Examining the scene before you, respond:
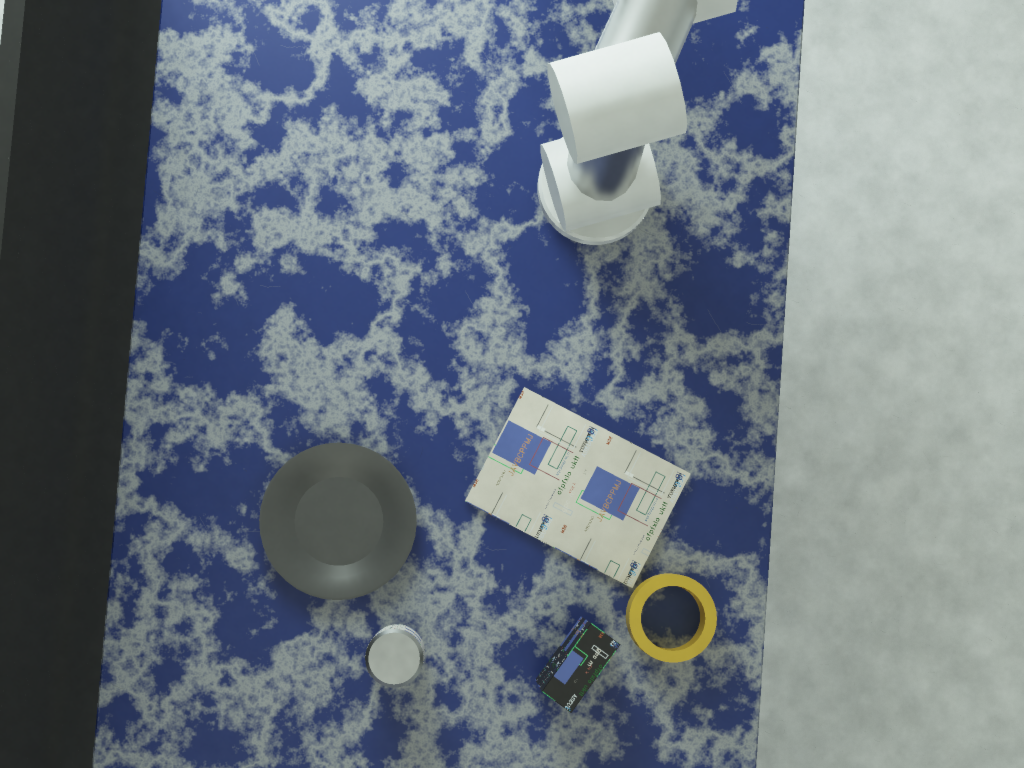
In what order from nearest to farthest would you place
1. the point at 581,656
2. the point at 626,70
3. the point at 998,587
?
the point at 626,70 → the point at 581,656 → the point at 998,587

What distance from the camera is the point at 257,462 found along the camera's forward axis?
231.6 cm

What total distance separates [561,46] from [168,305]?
1.880 ft

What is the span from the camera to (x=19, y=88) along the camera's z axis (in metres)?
1.887

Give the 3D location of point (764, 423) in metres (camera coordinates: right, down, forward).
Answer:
(0.305, 0.048, 2.337)

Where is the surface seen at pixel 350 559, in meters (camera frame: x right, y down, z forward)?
(-0.193, 0.209, 2.306)

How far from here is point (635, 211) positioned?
88.97 inches

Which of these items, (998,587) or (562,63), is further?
(998,587)

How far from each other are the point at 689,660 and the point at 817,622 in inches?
27.61

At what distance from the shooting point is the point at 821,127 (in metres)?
3.026

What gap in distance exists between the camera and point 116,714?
2.287 metres

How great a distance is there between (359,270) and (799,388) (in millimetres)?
919

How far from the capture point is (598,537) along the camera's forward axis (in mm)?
2311

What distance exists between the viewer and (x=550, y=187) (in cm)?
228.7

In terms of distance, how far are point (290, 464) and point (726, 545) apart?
53.1cm

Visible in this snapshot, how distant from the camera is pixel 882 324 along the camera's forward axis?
3004 millimetres

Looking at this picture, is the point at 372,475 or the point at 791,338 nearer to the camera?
the point at 372,475
